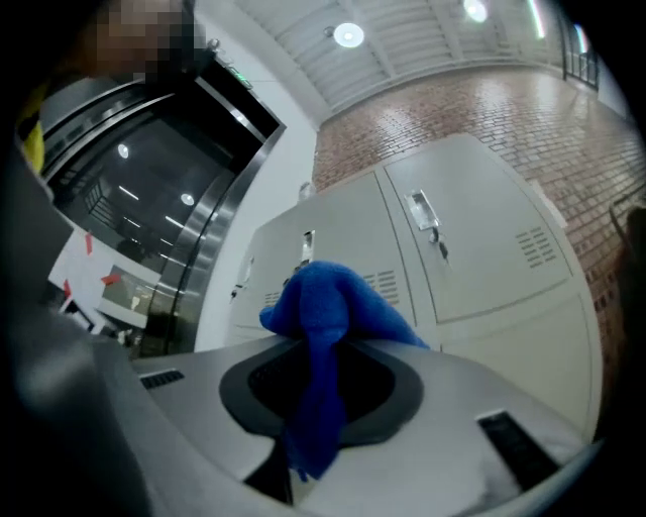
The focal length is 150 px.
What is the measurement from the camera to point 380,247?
29.2 centimetres

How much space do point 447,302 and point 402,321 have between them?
0.162 m

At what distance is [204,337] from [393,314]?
59.5 cm

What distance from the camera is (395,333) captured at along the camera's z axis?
90 mm

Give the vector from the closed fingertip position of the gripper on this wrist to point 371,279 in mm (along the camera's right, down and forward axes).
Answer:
(96, -11, 168)

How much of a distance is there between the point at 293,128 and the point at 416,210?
86.27 inches

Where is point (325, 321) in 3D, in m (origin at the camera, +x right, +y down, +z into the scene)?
(0.001, 0.042, 0.093)

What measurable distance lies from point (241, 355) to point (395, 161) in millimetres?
514

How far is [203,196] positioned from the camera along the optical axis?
2.338ft

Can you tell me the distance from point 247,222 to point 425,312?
2.575 ft

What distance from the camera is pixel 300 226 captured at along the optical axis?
48.4cm

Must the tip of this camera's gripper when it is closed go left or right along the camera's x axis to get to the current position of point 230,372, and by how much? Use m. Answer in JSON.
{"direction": "left", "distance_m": 0.031}

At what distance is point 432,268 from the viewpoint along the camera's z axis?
22.0 centimetres

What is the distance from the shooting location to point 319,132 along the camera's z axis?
250.2 centimetres

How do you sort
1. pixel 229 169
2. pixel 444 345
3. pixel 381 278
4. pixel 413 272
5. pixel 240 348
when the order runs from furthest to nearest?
pixel 229 169
pixel 381 278
pixel 413 272
pixel 444 345
pixel 240 348

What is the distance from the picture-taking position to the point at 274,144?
3.567ft

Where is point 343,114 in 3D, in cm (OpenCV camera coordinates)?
(39.8, -284.8, 239.8)

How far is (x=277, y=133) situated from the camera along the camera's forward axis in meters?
1.180

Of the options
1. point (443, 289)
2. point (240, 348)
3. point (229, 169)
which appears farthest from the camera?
point (229, 169)

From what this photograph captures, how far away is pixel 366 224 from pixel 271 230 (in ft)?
1.337

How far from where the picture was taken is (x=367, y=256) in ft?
0.982

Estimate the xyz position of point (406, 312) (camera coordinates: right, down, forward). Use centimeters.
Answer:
(13.0, 8.8, 21.6)

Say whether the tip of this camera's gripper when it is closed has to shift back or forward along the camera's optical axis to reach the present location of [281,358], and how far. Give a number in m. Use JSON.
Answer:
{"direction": "back", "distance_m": 0.038}

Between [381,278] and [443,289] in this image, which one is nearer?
[443,289]

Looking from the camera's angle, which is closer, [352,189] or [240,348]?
[240,348]

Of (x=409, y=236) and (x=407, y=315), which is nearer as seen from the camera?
(x=407, y=315)

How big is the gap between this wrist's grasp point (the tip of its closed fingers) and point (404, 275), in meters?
0.200
